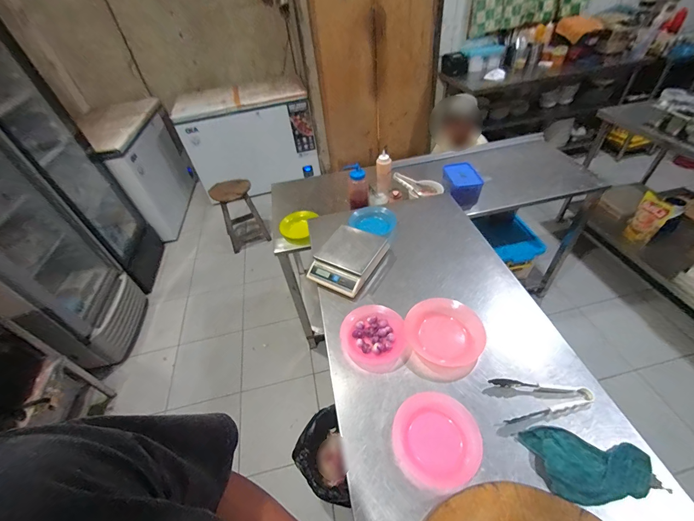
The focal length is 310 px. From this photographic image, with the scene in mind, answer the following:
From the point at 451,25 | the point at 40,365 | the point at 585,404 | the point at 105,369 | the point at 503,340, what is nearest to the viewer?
the point at 585,404

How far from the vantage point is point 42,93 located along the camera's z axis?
1.633 m

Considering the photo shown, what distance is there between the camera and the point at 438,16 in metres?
2.216

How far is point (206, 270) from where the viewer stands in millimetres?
2201

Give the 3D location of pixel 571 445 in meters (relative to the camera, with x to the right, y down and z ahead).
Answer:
(0.424, 0.351, 0.582)

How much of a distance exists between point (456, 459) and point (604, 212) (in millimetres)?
2185

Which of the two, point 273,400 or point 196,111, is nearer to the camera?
point 273,400

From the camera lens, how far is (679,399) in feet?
4.783

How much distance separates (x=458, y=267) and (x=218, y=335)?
150.1 cm

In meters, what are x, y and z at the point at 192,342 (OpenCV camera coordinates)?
(-0.910, 0.483, 1.816)

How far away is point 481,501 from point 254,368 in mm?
1409

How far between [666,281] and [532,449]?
1735mm

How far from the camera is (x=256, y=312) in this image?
1927 mm

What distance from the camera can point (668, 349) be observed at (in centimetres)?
153.0

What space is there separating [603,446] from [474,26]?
2647mm

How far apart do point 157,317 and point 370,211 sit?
1.628 m

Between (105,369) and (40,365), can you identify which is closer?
(40,365)

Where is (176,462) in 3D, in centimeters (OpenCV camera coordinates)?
(-16.1, 19.1, 29.1)

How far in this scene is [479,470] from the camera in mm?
600

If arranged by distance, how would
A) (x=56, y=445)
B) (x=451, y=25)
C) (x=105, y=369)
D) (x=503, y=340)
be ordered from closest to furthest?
1. (x=56, y=445)
2. (x=503, y=340)
3. (x=105, y=369)
4. (x=451, y=25)

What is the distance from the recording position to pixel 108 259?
77.21 inches

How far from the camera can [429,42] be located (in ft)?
7.621
